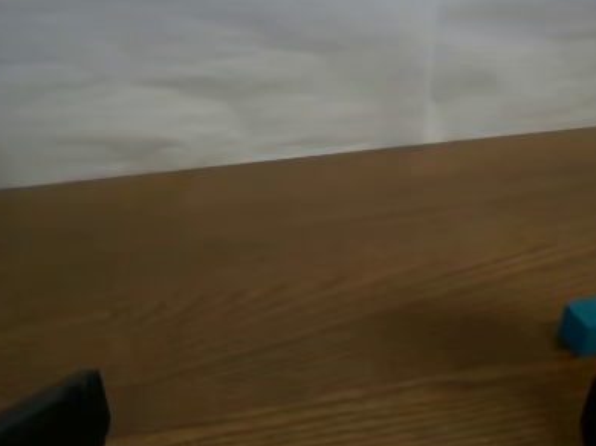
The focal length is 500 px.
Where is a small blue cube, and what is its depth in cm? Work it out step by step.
Pixel: (589, 323)
Edges: (589, 298), (589, 355)
Apparent size = 355 - 298 = 57 px
Physical size ~ 3.8 cm
Depth = focal length * physical size / apparent size = 500 * 3.8 / 57 = 33.3 cm
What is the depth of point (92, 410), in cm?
9.4
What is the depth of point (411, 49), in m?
0.612
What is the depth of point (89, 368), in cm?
33.8
